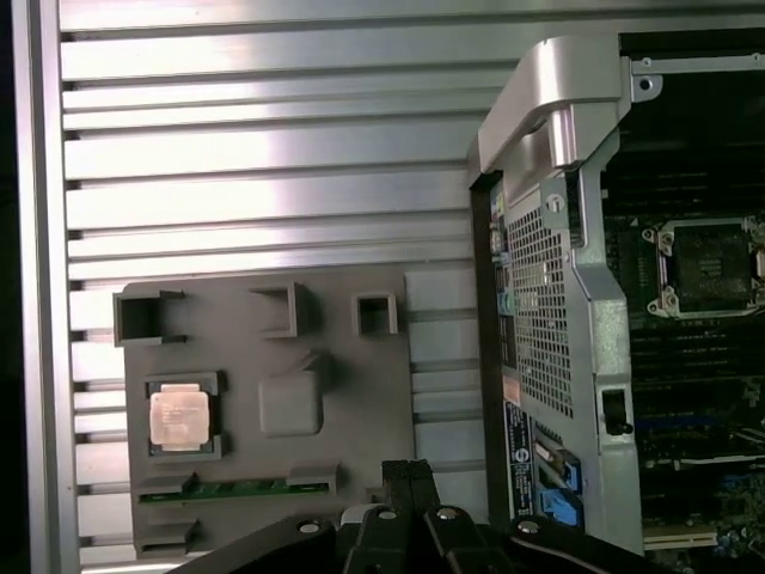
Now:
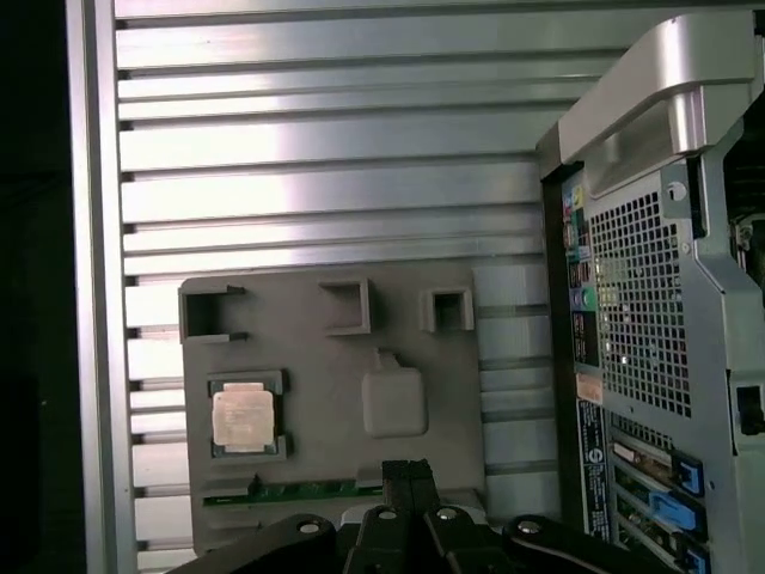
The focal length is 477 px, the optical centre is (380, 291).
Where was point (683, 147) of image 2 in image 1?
[559, 161]
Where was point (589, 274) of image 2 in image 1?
[509, 279]
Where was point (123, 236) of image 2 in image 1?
[68, 242]
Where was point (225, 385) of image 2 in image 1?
[162, 386]
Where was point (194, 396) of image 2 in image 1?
[133, 397]
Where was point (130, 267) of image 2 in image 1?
[75, 272]
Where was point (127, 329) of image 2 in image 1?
[71, 332]
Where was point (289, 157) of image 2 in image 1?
[229, 165]
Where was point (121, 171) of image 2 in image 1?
[66, 179]
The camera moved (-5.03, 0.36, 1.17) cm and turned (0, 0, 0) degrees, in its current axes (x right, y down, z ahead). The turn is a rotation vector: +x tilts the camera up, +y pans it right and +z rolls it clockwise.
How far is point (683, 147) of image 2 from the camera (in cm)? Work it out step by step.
In image 1: (559, 161)
Lens distortion: small
Without the rotation = (559, 161) rotated by (0, 0, 0) degrees = (559, 161)
Shift in x = 559 - 683 = -124 px
Pixels from centre = 559 - 380 = 179 px
Depth = (focal length * move right - pixels from centre * move ahead) / shift = (477 * (-5.03) - 179 * 1.17) / (-124) = (-2399.31 - 209.43) / (-124) = -2608.74 / (-124) = 21.0 cm
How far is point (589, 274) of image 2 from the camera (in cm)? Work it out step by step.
In image 1: (509, 279)
Lens distortion: small
Without the rotation = (509, 279) rotated by (0, 0, 0) degrees = (509, 279)
Shift in x = 509 - 589 = -80 px
Pixels from centre = 509 - 380 = 129 px
Depth = (focal length * move right - pixels from centre * move ahead) / shift = (477 * (-5.03) - 129 * 1.17) / (-80) = (-2399.31 - 150.93) / (-80) = -2550.24 / (-80) = 31.9 cm
